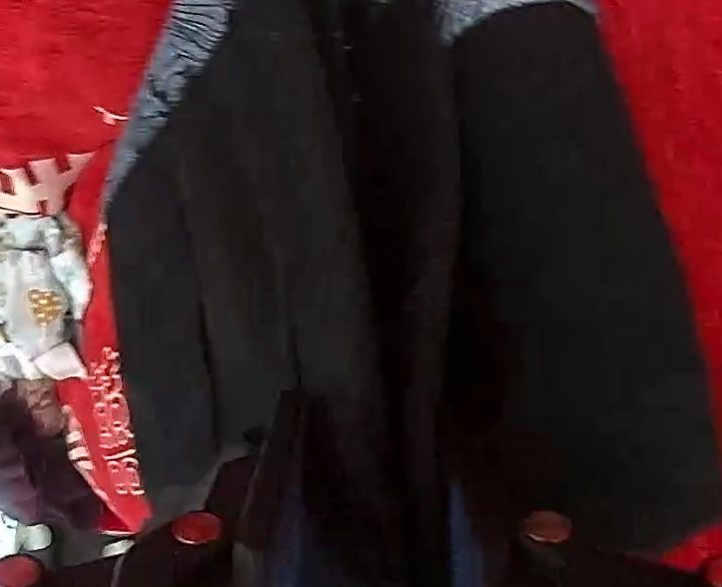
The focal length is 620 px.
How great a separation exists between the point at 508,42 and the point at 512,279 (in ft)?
0.163

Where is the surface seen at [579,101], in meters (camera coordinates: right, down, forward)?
(0.044, -0.038, 0.114)

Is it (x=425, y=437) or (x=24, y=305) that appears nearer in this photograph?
(x=425, y=437)

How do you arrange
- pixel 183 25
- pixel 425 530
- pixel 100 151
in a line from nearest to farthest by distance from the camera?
pixel 425 530, pixel 183 25, pixel 100 151

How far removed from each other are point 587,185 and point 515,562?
0.235 feet

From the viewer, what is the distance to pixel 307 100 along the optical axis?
118 millimetres

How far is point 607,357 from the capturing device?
112 millimetres

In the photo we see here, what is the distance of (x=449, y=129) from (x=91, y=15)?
0.241 meters

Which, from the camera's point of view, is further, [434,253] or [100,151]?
[100,151]

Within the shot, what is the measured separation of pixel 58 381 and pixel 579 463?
3.685 feet

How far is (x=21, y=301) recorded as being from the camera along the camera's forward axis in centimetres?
72.5

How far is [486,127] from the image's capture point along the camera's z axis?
0.122m

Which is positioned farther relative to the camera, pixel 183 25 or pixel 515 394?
pixel 183 25

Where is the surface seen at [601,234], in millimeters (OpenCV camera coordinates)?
(46, -11, 112)

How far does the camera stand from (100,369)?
2.300ft

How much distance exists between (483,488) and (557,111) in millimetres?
74

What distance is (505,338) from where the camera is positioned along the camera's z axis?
0.124 meters

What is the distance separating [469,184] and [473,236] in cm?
1.1

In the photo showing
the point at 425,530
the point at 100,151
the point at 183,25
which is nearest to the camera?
the point at 425,530

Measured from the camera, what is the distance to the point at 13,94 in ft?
1.167

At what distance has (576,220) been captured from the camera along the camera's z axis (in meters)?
0.114

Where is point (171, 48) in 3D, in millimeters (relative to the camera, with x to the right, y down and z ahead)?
(-68, -85, 197)

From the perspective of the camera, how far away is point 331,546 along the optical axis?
116 millimetres
